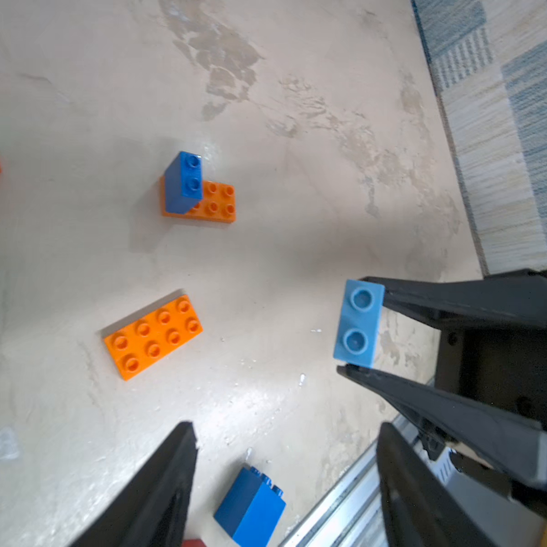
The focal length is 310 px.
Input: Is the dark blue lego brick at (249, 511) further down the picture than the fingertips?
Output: Yes.
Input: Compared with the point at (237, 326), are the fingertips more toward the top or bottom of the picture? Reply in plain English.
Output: The fingertips are closer to the bottom edge than the point at (237, 326).
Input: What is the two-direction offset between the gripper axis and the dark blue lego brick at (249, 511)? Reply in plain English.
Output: Aligning the claw with the dark blue lego brick at (249, 511) in gripper coordinates takes 0.028 m left and 0.162 m down.
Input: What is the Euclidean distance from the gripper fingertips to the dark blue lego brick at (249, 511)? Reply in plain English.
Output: Measured from the fingertips, the dark blue lego brick at (249, 511) is 0.175 m away.
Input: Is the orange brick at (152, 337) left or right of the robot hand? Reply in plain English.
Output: The lateral correction needed for the orange brick at (152, 337) is to the left.
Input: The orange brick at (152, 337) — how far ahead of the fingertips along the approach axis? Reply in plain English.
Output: To be level with the orange brick at (152, 337), the gripper must still advance 0.117 m.
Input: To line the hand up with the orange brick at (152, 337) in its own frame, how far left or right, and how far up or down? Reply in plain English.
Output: The alignment correction needed for the orange brick at (152, 337) in the gripper's frame is 0.100 m left and 0.058 m down.
